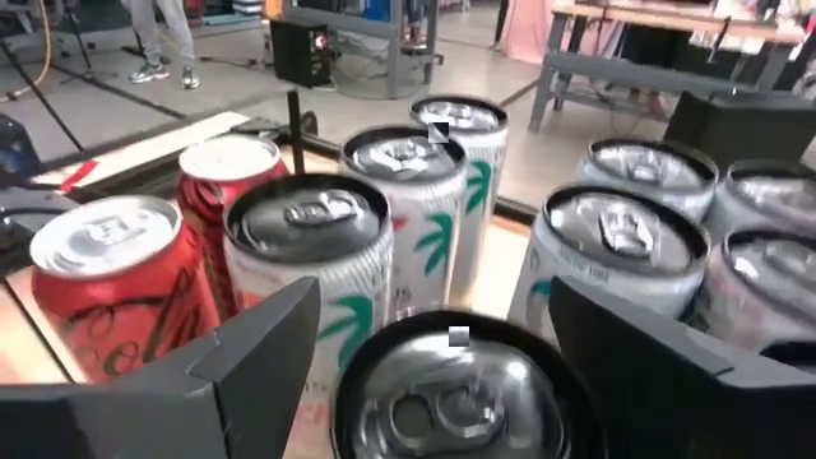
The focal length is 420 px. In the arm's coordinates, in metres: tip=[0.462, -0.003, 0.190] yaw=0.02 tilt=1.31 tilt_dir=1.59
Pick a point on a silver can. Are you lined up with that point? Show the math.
Silver can: at (454, 390)
Going straight down, the gripper lands at: (445, 301)
Error right in the picture ≈ 0.000 m
Error up in the picture ≈ -0.026 m
Picture right, in the arm's axes = (cos(yaw), sin(yaw)) = (cos(0.02), sin(0.02)) = (1.000, 0.020)
Picture up, in the arm's axes = (-sin(yaw), cos(yaw)) = (-0.020, 1.000)
Move = error right · picture right + error up · picture up = 0.000 · (1.000, 0.020) + (-0.026) · (-0.020, 1.000) = (0.001, -0.026) m
Goal = tip + move = (0.462, -0.003) + (0.001, -0.026) = (0.463, -0.029) m
Length of the move = √(0.001² + (-0.026)²) = 0.026 m
Lined up (within 0.02 m)? 0.026 ≥ 0.02, so no
